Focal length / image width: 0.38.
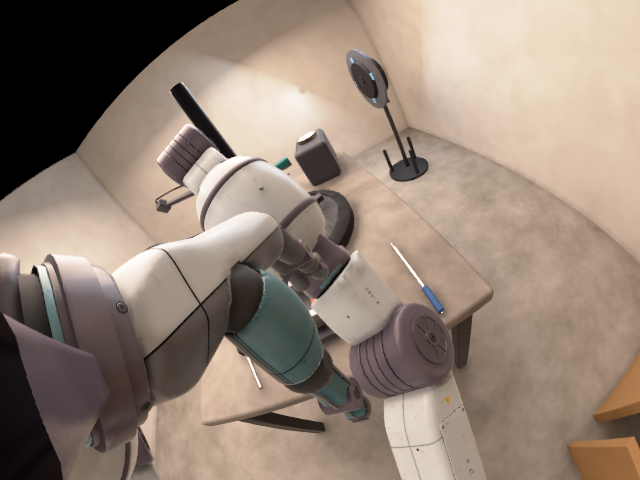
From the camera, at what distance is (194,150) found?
0.32 meters

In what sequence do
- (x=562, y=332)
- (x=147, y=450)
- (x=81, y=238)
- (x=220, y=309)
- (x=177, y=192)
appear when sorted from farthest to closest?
(x=177, y=192) > (x=81, y=238) > (x=562, y=332) > (x=147, y=450) > (x=220, y=309)

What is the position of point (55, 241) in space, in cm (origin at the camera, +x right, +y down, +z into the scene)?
(-278.4, 1.6, 148.0)

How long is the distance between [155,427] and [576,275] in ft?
12.03

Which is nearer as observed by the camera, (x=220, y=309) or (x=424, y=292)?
(x=220, y=309)

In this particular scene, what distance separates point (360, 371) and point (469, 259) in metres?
1.46

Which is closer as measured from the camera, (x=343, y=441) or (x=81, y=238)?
(x=343, y=441)

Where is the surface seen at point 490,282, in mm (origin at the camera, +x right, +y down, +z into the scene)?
(1036, 258, 1220)

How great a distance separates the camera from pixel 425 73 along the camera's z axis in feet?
6.45

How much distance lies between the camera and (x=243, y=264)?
107mm

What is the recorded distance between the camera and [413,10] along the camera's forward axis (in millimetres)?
1376

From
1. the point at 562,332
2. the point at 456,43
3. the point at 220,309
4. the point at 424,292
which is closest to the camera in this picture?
the point at 220,309

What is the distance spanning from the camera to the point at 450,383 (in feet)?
0.80

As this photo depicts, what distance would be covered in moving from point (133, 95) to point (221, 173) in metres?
3.25

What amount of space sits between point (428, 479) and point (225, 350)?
31.62 inches

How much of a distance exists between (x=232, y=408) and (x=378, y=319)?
0.65m

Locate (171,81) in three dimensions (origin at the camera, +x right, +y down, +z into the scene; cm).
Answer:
(-176.1, -188.0, 209.3)

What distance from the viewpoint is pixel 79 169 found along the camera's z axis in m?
2.08

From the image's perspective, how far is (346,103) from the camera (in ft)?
9.15

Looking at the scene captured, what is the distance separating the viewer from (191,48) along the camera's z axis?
1937 mm

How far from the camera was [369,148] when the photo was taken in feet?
10.49

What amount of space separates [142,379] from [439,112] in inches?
116.46

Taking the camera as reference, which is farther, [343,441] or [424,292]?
[343,441]
